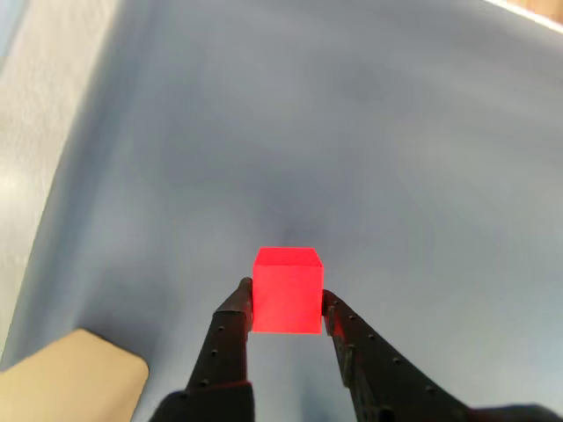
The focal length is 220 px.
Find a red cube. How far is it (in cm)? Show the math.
Position in the image: (287, 290)
Endpoints: (252, 290), (322, 291)
Apparent span = √((322 − 252)² + (291 − 290)²) = 70 px
True span ≈ 3.5 cm
Depth = focal length × true span / apparent span = 220 × 3.5 / 70 = 11.0 cm
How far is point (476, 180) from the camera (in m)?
0.165
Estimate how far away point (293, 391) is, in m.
0.178
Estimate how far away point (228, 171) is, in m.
0.157
